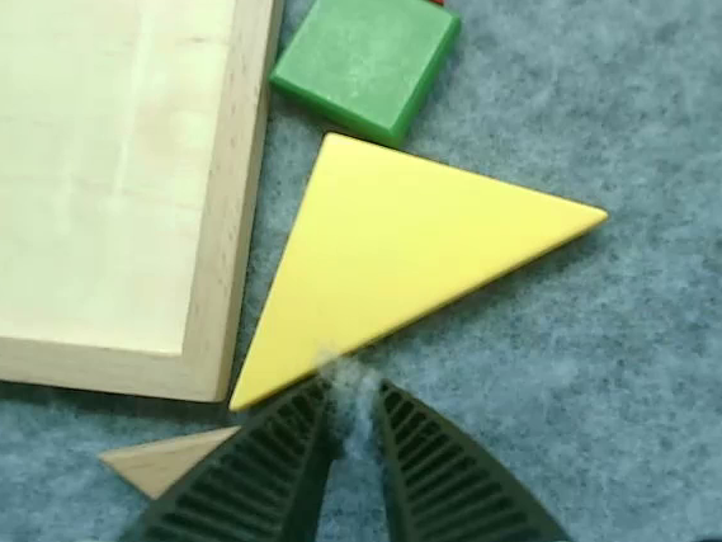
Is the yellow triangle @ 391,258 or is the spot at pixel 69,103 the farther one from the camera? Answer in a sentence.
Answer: Comparing how far the yellow triangle @ 391,258 and the spot at pixel 69,103 are from the camera, the farther is the spot at pixel 69,103.
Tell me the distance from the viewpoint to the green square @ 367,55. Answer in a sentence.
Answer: The range from the camera to the green square @ 367,55 is 13.8cm.
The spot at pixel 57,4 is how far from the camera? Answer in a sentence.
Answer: The spot at pixel 57,4 is at a depth of 15.5cm.
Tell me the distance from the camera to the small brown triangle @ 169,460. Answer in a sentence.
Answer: The small brown triangle @ 169,460 appears at a camera distance of 12.9cm.
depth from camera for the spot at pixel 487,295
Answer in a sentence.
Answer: The spot at pixel 487,295 has a depth from the camera of 13.6cm.
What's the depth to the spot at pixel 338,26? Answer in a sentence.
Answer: The range from the camera to the spot at pixel 338,26 is 14.1cm.
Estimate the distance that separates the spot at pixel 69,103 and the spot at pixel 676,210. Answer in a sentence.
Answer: As the crow flies, the spot at pixel 69,103 to the spot at pixel 676,210 is 15.3cm.
